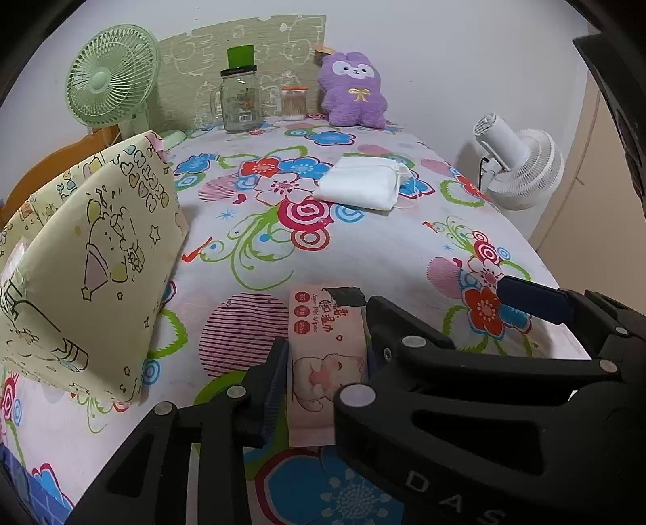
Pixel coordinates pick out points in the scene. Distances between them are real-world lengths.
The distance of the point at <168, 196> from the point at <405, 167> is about 8.6in.
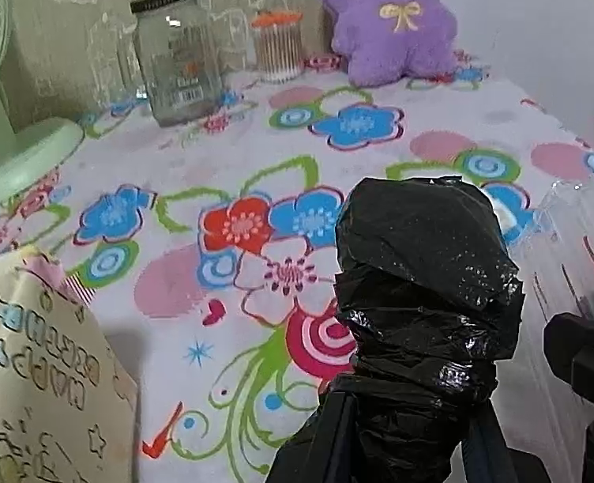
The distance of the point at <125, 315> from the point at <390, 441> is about 8.6in.
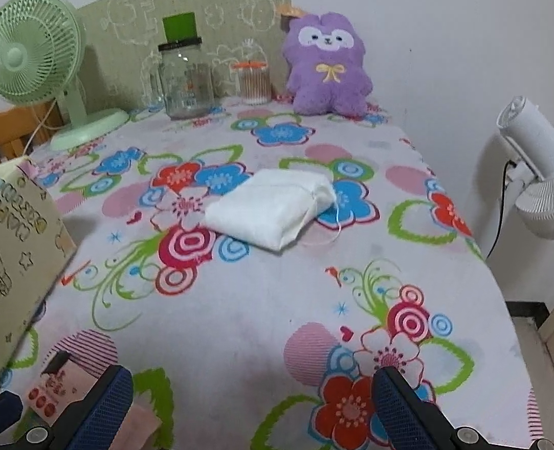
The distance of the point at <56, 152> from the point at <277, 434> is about 23.5in.
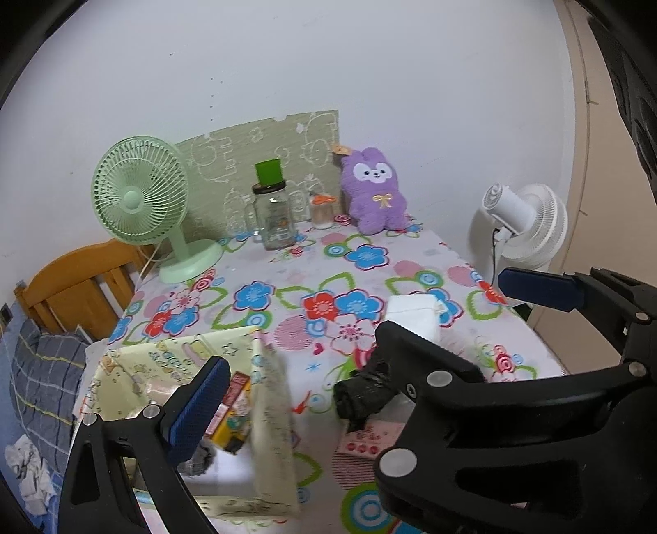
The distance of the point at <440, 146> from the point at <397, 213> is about 11.6in.
